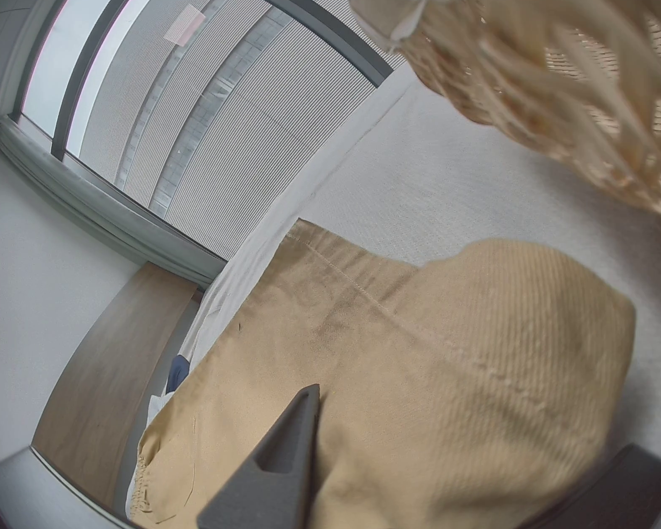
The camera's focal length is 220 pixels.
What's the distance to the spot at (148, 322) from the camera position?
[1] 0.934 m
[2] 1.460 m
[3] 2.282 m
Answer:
1
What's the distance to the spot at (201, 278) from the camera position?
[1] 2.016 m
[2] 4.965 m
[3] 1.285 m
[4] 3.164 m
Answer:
3
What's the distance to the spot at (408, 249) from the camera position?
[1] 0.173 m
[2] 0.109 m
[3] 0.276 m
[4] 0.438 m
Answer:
2
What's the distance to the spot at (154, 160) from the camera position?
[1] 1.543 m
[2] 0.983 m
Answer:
2
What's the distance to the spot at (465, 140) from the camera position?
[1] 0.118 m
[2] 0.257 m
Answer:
1
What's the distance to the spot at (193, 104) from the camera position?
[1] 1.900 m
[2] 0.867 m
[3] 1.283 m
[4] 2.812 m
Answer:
2
